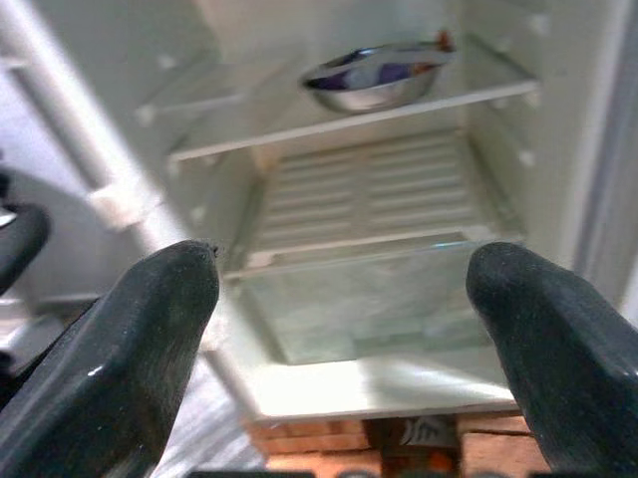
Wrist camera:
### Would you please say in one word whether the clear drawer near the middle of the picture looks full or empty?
Empty

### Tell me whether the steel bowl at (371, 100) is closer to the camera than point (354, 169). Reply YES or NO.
YES

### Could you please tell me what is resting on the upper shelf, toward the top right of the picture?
A metal bowl holding a packet

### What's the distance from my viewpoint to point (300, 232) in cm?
About 54.7 cm

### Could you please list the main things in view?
A fridge interior with a shelf, a metal bowl holding a packet, a clear drawer, two dark gripper fingers, and brick-like blocks below.

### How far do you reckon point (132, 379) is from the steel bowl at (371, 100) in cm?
About 37.7 cm

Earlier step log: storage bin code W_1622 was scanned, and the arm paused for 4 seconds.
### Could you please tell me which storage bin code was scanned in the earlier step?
W_1622

